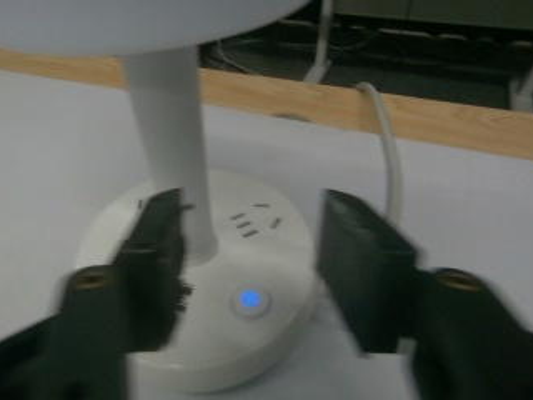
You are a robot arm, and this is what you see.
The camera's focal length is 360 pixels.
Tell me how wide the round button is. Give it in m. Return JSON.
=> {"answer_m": 0.015}
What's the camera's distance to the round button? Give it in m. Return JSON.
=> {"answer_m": 0.154}
